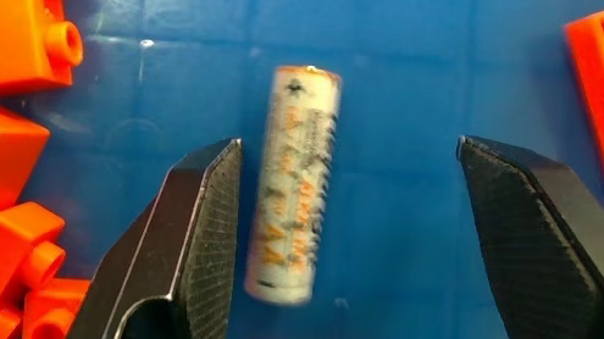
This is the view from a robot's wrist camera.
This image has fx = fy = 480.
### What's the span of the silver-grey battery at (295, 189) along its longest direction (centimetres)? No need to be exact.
Approximately 5 centimeters.

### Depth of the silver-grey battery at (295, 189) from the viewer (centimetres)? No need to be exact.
Approximately 10 centimeters.

